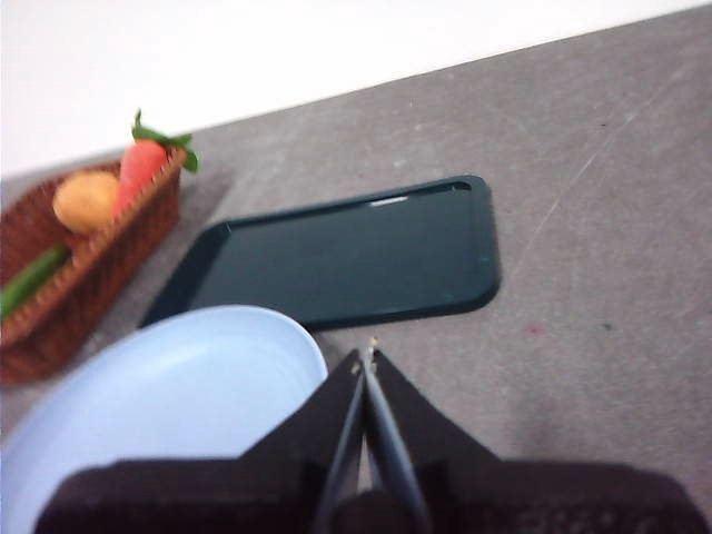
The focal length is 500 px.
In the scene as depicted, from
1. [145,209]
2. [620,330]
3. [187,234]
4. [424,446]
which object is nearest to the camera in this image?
[424,446]

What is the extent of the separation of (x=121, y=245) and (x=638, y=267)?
391 millimetres

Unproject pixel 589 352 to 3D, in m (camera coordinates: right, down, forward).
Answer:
(0.116, 0.045, 0.260)

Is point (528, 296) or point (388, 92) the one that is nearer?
point (528, 296)

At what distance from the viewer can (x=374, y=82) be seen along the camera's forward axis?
73.0 centimetres

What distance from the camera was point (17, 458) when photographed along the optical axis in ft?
0.95

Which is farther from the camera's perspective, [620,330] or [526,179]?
[526,179]

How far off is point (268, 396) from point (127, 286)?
0.756 ft

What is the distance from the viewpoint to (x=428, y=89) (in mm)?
656

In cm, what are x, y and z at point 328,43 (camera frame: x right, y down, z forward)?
(-5.1, -31.0, 70.4)

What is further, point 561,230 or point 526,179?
point 526,179

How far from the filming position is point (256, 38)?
0.71m

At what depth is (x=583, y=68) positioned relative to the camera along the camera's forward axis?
1.857 feet

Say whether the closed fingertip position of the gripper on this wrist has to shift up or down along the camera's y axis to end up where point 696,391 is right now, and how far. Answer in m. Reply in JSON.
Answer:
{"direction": "down", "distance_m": 0.027}

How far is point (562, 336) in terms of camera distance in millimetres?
273

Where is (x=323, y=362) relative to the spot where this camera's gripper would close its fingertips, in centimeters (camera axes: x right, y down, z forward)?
(-2.4, 2.3, 14.7)

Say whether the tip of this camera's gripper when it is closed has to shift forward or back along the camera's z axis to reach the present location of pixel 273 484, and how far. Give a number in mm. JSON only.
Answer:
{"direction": "back", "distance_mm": 69}

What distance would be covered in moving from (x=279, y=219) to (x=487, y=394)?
280 millimetres

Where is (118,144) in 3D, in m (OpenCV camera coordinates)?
(-0.406, -0.200, 0.831)

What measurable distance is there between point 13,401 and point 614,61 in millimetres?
649

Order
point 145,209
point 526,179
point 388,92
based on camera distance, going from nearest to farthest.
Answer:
point 526,179 → point 145,209 → point 388,92

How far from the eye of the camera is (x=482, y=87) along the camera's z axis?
606 millimetres

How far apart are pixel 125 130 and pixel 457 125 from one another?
1.850 feet

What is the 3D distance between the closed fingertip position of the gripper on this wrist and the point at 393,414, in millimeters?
30

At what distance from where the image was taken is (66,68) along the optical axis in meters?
0.76

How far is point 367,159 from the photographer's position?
1.754 ft

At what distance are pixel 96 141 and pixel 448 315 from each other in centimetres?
75.9
